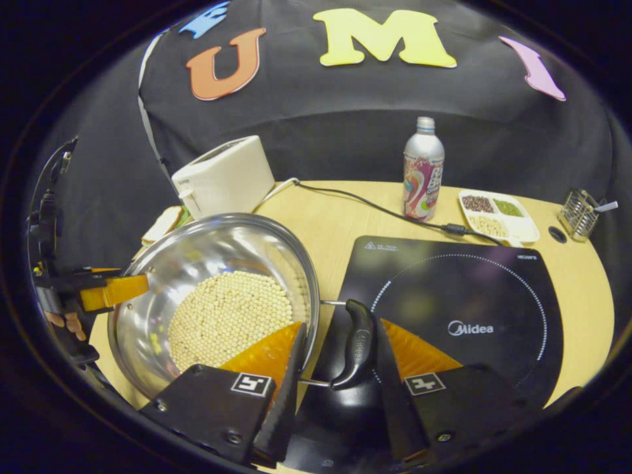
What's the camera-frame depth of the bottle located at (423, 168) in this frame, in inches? 10.8
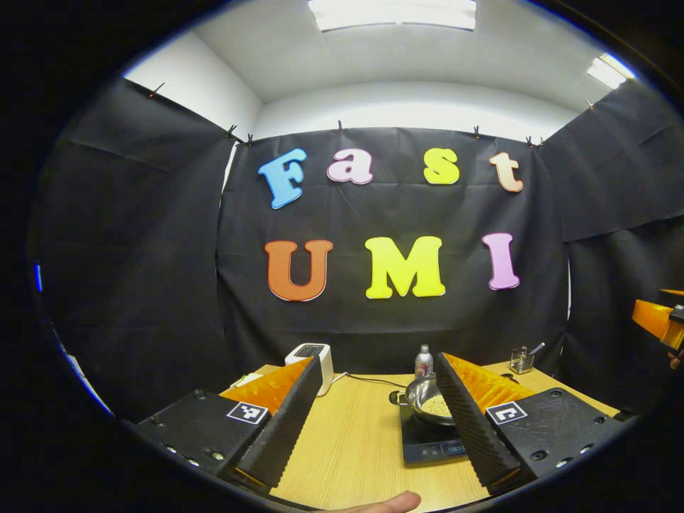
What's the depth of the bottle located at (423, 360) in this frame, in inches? 24.2
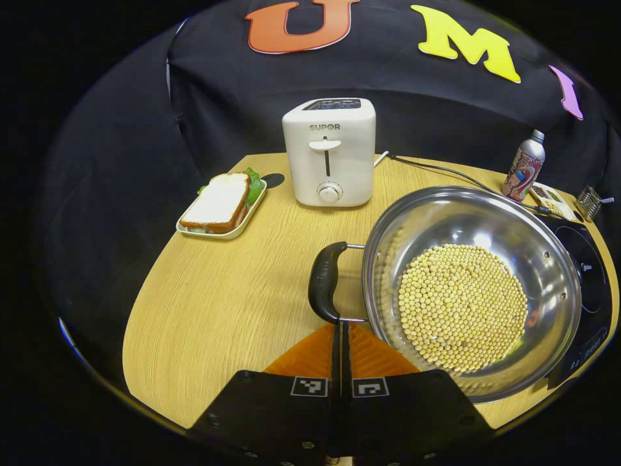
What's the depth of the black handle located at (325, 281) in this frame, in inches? 5.9
